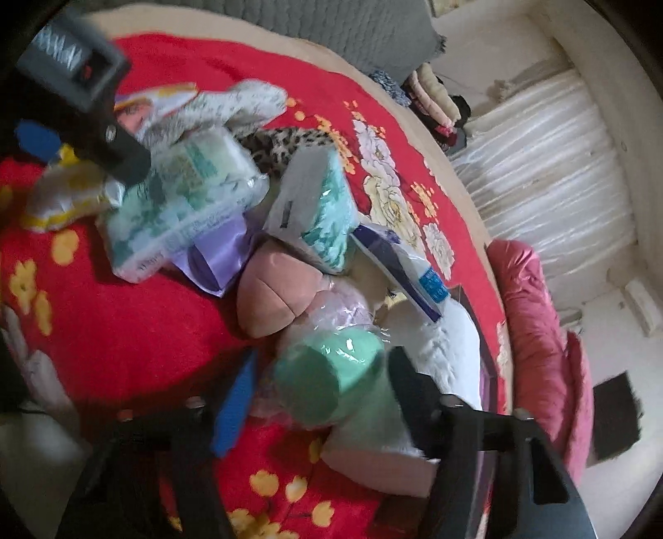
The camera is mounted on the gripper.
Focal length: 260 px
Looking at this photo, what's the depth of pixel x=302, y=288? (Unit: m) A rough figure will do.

Approximately 0.12 metres.

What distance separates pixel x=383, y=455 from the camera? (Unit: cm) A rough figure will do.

Approximately 9 centimetres.

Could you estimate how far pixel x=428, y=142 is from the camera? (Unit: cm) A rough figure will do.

Approximately 107 centimetres.

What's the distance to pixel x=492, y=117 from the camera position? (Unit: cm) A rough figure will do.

Approximately 175 centimetres.

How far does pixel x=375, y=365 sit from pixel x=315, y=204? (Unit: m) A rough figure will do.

Approximately 0.08 metres.

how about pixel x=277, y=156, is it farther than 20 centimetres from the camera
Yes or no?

No.

